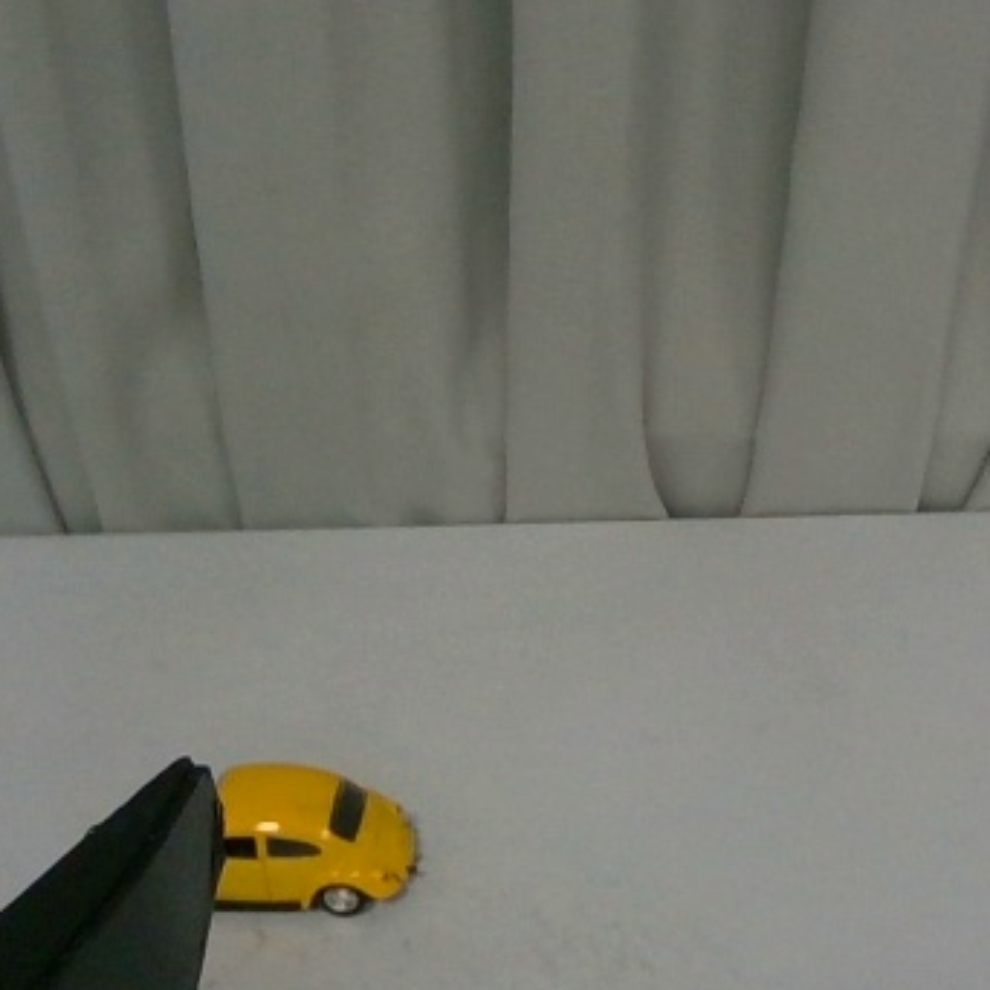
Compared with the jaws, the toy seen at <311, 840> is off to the left.
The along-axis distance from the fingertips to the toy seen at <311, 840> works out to 18.4 cm.
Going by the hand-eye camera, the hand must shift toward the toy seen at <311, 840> down.
